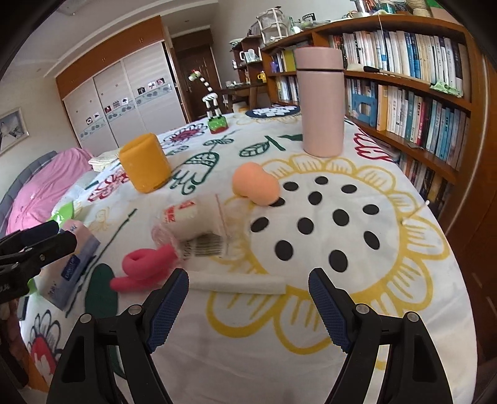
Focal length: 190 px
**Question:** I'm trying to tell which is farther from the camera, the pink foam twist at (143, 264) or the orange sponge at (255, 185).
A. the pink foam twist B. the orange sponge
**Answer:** B. the orange sponge

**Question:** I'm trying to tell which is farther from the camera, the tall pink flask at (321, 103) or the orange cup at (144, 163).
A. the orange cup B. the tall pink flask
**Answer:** A. the orange cup

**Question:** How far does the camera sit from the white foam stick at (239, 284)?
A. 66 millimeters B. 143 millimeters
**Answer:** B. 143 millimeters

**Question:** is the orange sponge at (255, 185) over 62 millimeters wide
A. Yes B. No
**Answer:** B. No

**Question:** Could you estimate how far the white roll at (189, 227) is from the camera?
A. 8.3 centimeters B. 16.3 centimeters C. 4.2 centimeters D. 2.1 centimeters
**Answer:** B. 16.3 centimeters

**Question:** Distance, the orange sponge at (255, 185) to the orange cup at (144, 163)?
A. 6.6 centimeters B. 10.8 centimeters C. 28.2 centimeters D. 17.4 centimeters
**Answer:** D. 17.4 centimeters

